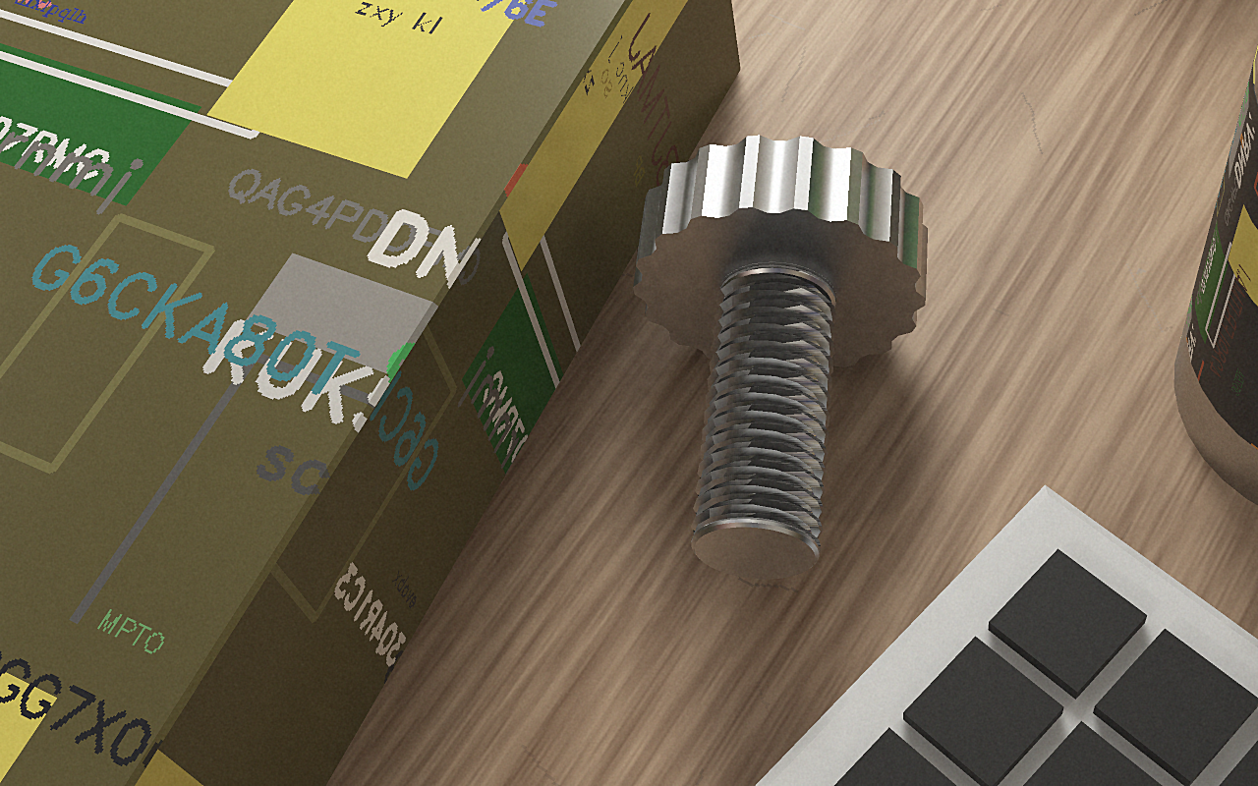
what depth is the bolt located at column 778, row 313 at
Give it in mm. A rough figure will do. 249
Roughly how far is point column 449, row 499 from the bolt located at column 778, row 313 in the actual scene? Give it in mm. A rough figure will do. 62
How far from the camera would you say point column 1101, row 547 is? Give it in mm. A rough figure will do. 239
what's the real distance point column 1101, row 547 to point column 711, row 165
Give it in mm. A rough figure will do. 84
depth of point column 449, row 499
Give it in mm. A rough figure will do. 260
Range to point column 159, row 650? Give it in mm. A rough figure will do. 212
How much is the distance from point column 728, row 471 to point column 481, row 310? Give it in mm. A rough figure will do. 47
